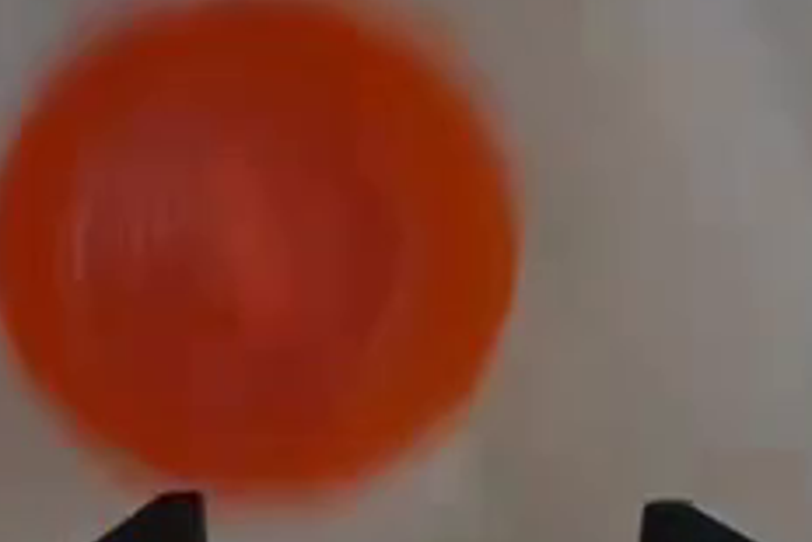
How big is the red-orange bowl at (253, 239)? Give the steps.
Physical size ≈ 14.1 cm
Opposite edges: (66, 52), (447, 433)
Apparent size = √((447 - 66)² + (433 - 52)²) = 539 px
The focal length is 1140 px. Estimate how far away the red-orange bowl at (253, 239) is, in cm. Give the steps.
Distance = focal length × physical size / apparent size = 1140 × 14.1 / 539 = 29.8 cm
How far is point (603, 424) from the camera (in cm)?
31.7
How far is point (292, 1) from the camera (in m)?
0.294
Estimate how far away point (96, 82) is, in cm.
28.8
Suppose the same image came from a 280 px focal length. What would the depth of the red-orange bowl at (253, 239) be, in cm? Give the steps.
Distance = focal length × physical size / apparent size = 280 × 14.1 / 539 = 7.3 cm
